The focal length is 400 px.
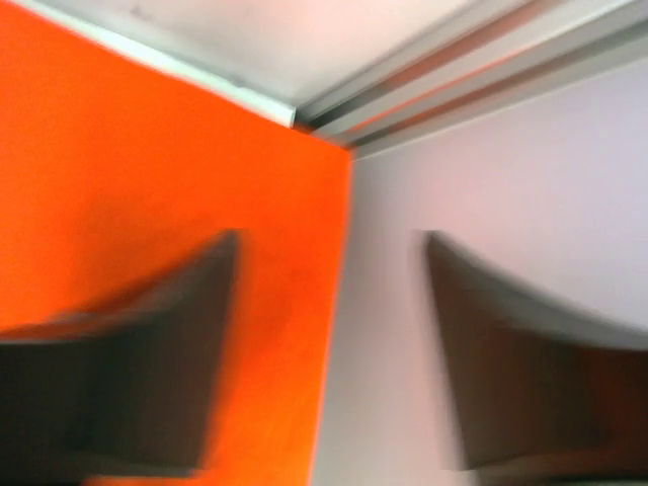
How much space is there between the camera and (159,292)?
88 millimetres

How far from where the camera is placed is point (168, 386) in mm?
81

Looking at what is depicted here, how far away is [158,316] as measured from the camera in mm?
73

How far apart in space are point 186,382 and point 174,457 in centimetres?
1.7

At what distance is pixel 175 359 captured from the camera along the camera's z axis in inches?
3.26

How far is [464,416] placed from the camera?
0.327 feet

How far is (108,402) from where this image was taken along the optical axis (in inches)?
2.43

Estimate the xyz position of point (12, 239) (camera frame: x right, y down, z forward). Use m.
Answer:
(-0.144, -0.006, 0.172)

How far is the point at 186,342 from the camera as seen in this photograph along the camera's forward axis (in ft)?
0.290

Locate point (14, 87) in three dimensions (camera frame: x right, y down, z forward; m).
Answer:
(-0.146, -0.077, 0.175)

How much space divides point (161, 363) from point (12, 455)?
1.20 inches

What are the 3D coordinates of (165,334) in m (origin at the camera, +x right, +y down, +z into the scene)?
(-0.033, 0.016, 0.077)

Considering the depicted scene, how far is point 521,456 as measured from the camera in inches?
2.89

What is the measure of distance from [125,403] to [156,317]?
1.5 centimetres

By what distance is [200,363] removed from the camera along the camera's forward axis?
98 millimetres
